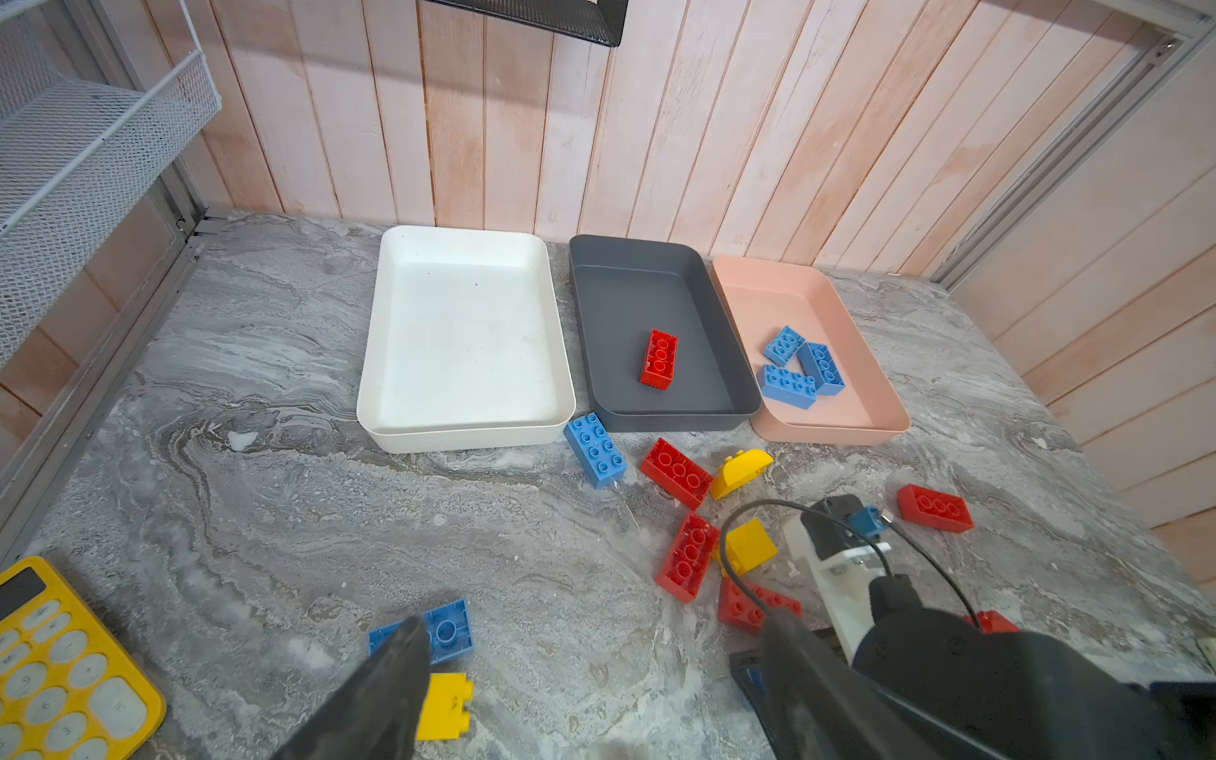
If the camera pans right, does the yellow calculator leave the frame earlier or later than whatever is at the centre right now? earlier
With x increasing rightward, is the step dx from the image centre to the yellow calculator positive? no
